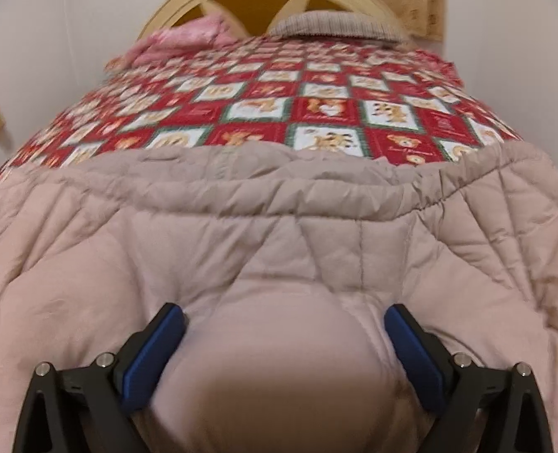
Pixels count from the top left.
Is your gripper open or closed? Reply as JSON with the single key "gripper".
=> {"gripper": "open"}
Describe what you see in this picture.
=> A puffy, pale beige quilted item lies between two dark gripper fingers with blue pads, and behind it is a bed with a red patterned cover, pillows and a wooden headboard.
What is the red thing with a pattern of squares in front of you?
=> A patterned bed cover
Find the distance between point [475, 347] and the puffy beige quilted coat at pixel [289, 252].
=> 10.0 centimetres
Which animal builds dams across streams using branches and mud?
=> The beaver
